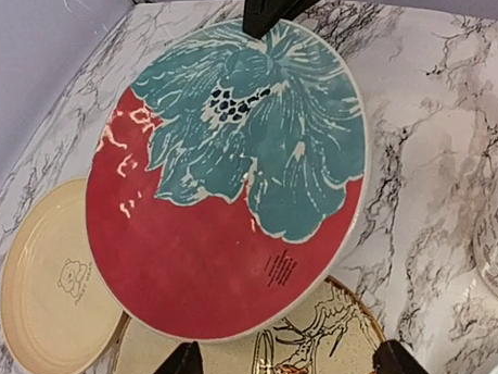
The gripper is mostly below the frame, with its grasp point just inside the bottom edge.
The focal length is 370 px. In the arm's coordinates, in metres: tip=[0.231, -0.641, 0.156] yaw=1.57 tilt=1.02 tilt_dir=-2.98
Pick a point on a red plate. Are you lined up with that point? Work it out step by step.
Red plate: pixel (225, 226)
Spot straight below the gripper: (347, 369)
Gap right in the picture ≈ -0.059 m
Gap up in the picture ≈ 0.081 m
Picture right, in the arm's axes = (cos(yaw), sin(yaw)) = (cos(1.57), sin(1.57)) = (0.001, 1.000)
Picture up, in the arm's axes = (-sin(yaw), cos(yaw)) = (-1.000, 0.001)
Move = gap right × picture right + gap up × picture up = -0.059 × (0.001, 1.000) + 0.081 × (-1.000, 0.001) = (-0.081, -0.059) m
New position = tip + move = (0.231, -0.641) + (-0.081, -0.059) = (0.150, -0.700) m
Distance to move = √((-0.081)² + (-0.059)²) = 0.100 m
Lined up (within 0.02 m)? 0.100 ≥ 0.02, so no
